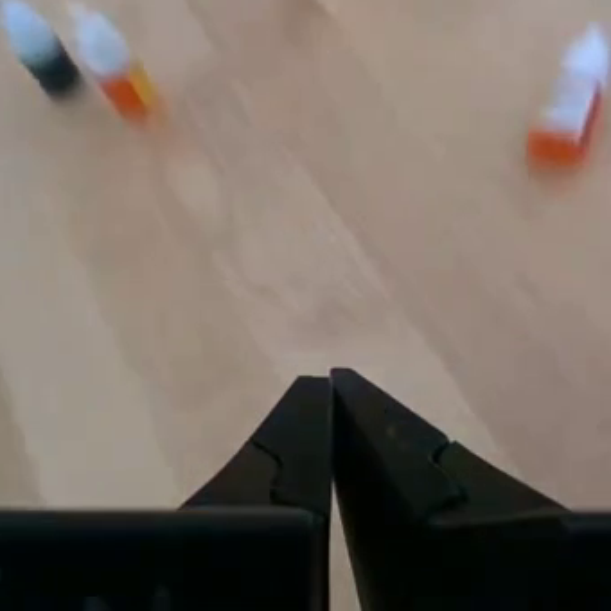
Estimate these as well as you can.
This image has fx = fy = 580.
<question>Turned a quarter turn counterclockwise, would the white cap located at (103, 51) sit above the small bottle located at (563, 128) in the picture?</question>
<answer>no</answer>
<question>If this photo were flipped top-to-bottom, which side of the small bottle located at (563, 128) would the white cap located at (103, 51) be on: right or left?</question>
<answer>left</answer>
